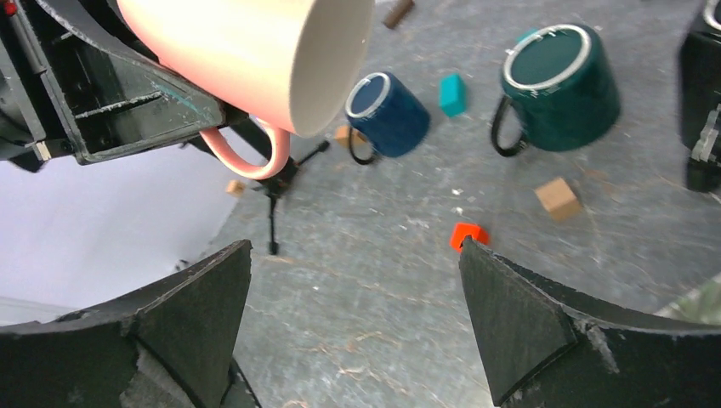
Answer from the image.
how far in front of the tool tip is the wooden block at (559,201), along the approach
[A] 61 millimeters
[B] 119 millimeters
B

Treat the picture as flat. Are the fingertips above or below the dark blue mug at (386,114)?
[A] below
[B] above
A

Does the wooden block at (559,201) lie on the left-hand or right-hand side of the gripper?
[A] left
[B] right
B

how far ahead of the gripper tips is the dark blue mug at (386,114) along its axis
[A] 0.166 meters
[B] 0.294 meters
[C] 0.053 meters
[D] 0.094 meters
B

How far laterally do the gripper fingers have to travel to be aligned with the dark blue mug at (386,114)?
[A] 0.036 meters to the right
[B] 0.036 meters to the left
A

